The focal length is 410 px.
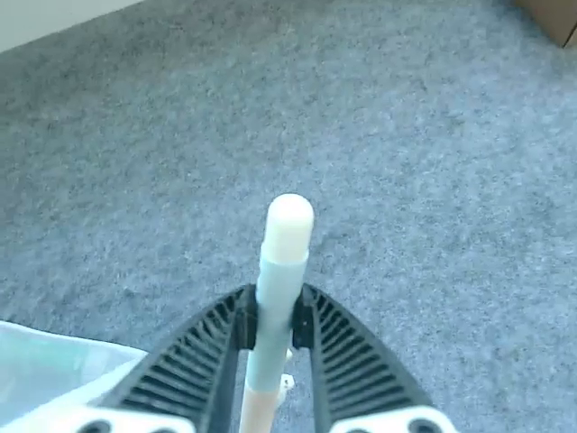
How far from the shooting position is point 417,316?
254 millimetres

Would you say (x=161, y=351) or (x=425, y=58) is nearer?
(x=161, y=351)

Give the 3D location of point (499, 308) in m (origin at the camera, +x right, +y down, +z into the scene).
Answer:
(0.122, 0.056, 0.249)

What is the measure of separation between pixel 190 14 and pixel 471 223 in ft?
1.07

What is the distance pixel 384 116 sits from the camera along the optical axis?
32.0 centimetres

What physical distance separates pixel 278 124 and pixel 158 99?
0.11 metres

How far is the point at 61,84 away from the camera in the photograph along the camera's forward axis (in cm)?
38.2

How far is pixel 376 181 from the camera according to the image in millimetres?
296

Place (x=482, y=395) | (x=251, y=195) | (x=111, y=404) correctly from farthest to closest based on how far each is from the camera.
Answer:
(x=251, y=195)
(x=482, y=395)
(x=111, y=404)

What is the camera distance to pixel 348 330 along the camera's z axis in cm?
10.4

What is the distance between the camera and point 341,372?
90 mm

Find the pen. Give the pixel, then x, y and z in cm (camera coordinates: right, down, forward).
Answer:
(281, 262), at (-0.5, 1.2, 11.1)

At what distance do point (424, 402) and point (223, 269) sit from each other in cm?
21.6

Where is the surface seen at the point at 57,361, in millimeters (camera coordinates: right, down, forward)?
(-160, 95, 268)

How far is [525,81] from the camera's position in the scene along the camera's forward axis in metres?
0.32

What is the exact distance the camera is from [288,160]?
0.31 meters

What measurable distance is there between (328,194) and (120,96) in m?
0.21

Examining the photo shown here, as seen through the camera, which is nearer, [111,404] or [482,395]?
[111,404]
